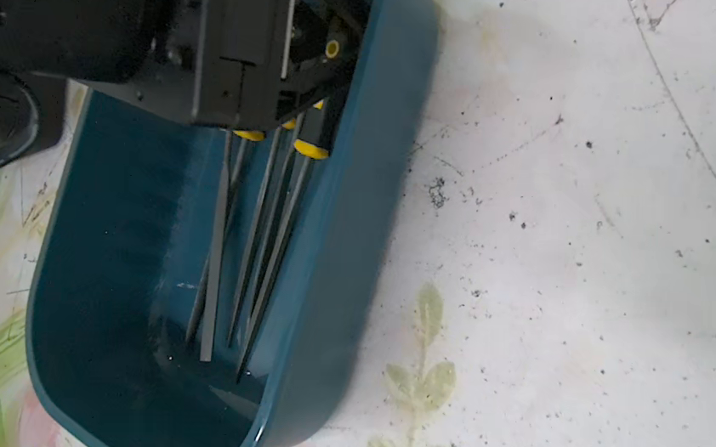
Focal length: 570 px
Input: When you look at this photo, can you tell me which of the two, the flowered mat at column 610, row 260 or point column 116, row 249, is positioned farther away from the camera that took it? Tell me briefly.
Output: Point column 116, row 249 is the farther one.
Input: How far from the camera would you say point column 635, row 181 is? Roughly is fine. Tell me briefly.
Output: Roughly 0.21m.
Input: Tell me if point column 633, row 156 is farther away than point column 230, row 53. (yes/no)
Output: yes
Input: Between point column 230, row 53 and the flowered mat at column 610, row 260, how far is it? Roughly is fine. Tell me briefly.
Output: Somewhere around 0.15m.
